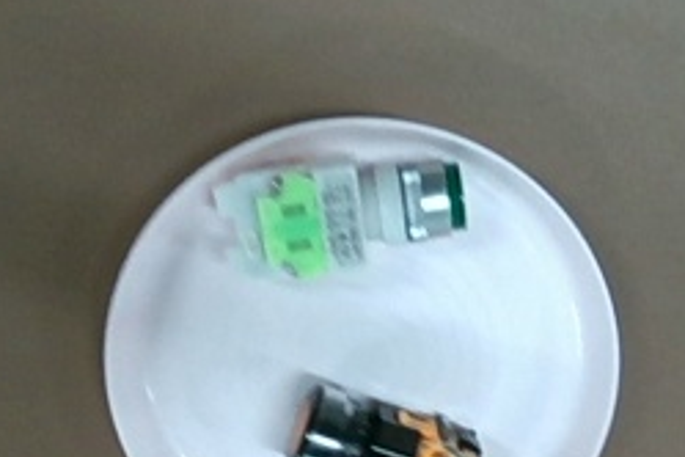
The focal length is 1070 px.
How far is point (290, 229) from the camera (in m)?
0.353
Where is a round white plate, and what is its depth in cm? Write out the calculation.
Position in the image: (485, 326)
Endpoints: (105, 359), (617, 359)
Span in the image = 617 − 105 = 512 px
True span ≈ 18.4 cm
Distance = focal length × true span / span in the image = 1070 × 18.4 / 512 = 38.5 cm
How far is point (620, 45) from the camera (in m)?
0.355
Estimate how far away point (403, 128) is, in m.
0.353
